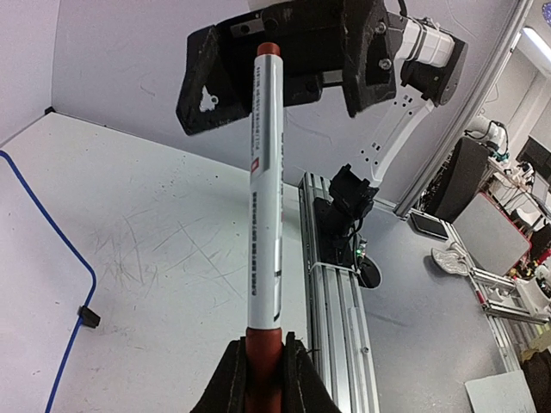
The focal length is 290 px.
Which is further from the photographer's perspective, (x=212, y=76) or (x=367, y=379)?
(x=367, y=379)

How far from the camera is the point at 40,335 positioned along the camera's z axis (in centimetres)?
21.4

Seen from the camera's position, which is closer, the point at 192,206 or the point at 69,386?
the point at 69,386

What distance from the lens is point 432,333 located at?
1.607ft

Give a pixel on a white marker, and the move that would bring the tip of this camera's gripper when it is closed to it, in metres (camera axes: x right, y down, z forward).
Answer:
(264, 189), offset (-0.001, -0.055, -0.004)

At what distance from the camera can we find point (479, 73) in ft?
1.823

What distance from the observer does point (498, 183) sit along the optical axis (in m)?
2.805

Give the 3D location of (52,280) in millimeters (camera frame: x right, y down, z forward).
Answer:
(-236, 87, 253)

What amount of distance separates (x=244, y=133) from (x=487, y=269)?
1440 mm

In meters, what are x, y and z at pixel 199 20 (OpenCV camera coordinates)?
(-0.151, -0.396, 0.547)

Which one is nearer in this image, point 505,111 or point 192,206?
point 192,206

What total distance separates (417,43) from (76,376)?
0.594m

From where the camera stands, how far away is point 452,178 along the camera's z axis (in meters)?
1.072

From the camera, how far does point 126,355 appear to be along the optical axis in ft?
0.983

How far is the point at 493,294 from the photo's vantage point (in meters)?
0.646

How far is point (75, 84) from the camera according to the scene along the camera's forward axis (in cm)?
62.2

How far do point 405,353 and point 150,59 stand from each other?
2.668 feet

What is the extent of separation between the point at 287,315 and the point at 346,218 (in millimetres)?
233
